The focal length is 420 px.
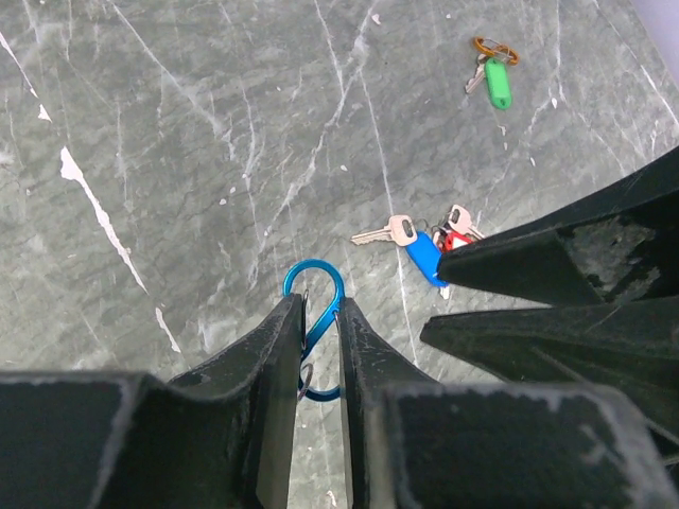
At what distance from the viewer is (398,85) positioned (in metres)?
0.344

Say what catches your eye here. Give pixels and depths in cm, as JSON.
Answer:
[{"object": "keys", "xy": [425, 252], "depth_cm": 31.8}]

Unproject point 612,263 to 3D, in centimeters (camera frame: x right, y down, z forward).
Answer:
(9.4, 0.2, 14.1)

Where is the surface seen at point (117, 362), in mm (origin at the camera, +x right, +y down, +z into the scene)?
(-130, 61, 241)

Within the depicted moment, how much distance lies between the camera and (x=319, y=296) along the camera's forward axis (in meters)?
0.290

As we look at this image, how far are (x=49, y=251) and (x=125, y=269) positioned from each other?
0.138 feet

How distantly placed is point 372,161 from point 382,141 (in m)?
0.020

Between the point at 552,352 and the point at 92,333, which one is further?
the point at 92,333

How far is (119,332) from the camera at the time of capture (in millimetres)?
244

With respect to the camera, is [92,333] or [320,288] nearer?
[92,333]

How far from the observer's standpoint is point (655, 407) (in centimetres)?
11.3

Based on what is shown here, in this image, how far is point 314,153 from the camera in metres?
0.307

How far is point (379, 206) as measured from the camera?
318 mm

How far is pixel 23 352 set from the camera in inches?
8.94

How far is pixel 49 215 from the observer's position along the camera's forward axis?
24.3cm

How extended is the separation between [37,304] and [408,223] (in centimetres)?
24.8

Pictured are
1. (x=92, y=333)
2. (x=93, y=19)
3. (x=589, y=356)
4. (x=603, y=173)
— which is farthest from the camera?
(x=603, y=173)

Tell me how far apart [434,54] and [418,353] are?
25.7cm
